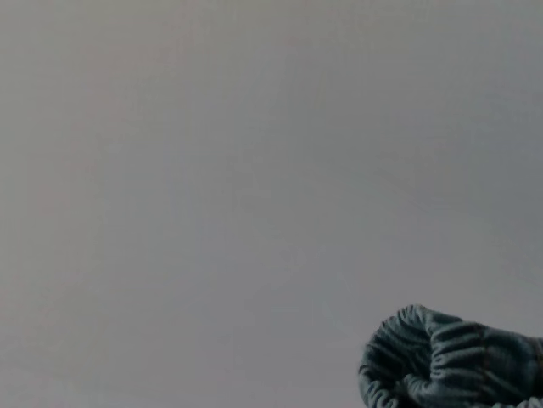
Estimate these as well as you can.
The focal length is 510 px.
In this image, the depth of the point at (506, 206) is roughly 34.4 centimeters.
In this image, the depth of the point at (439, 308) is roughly 42.9 centimeters.
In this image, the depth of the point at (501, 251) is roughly 37.3 centimeters.
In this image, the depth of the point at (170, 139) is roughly 35.3 centimeters.
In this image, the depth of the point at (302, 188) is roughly 36.1 centimeters.
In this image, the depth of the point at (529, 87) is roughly 28.4 centimeters.
